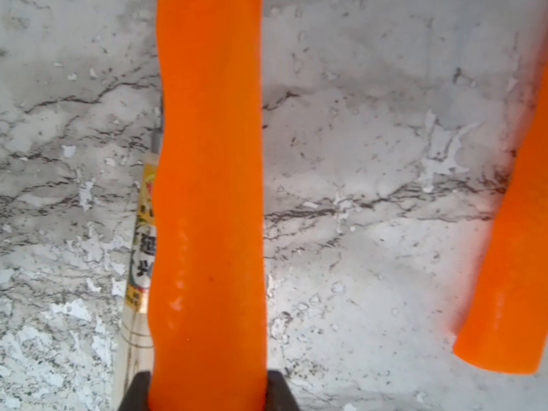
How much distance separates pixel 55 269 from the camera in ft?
0.52

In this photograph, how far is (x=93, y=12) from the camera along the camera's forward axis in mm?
128

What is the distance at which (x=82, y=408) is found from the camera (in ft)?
0.61

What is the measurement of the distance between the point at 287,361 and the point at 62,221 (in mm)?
133

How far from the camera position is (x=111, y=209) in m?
0.15

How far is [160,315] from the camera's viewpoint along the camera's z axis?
0.08m

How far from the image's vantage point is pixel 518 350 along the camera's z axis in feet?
0.55

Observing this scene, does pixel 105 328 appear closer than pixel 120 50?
No

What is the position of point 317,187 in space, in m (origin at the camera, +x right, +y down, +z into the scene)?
(0.017, -0.007, 0.158)

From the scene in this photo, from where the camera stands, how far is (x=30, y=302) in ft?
0.54

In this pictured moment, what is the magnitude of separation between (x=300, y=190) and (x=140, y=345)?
9.8cm

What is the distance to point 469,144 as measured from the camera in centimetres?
15.8

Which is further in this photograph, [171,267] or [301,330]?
[301,330]

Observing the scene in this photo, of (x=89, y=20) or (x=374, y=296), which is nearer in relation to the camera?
(x=89, y=20)

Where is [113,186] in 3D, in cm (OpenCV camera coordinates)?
(-7.6, -0.8, 15.0)

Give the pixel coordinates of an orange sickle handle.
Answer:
(207, 160)

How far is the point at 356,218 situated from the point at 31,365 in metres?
0.19

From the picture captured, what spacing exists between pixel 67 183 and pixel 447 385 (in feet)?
0.68
